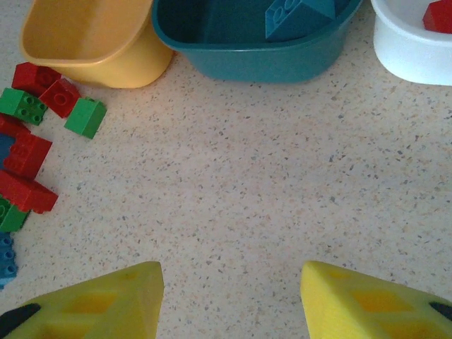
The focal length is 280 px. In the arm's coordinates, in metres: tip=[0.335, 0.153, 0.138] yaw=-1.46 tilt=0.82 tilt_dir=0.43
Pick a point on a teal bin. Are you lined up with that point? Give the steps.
Teal bin: pixel (219, 34)
Spot straight below the gripper: (284, 267)
Gap right in the picture ≈ -0.049 m
Gap up in the picture ≈ 0.224 m
Picture right, in the arm's axes = (cos(yaw), sin(yaw)) = (cos(-1.46), sin(-1.46)) = (0.111, -0.994)
Picture up, in the arm's axes = (-sin(yaw), cos(yaw)) = (0.994, 0.111)
Move = gap right × picture right + gap up × picture up = -0.049 × (0.111, -0.994) + 0.224 × (0.994, 0.111) = (0.217, 0.074) m
New position = tip + move = (0.335, 0.153) + (0.217, 0.074) = (0.552, 0.227) m
Length of the move = √(0.217² + 0.074²) = 0.229 m
Lined up (within 0.02 m)? 0.229 ≥ 0.02, so no
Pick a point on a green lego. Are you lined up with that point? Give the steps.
Green lego: pixel (87, 116)
Spot straight below the gripper: (284, 267)
Gap right in the picture ≈ -0.198 m
Gap up in the picture ≈ 0.155 m
Picture right, in the arm's axes = (cos(yaw), sin(yaw)) = (cos(-1.46), sin(-1.46)) = (0.111, -0.994)
Picture up, in the arm's axes = (-sin(yaw), cos(yaw)) = (0.994, 0.111)
Move = gap right × picture right + gap up × picture up = -0.198 × (0.111, -0.994) + 0.155 × (0.994, 0.111) = (0.132, 0.214) m
New position = tip + move = (0.335, 0.153) + (0.132, 0.214) = (0.467, 0.367) m
Length of the move = √(0.132² + 0.214²) = 0.251 m
Lined up (within 0.02 m)? 0.251 ≥ 0.02, so no
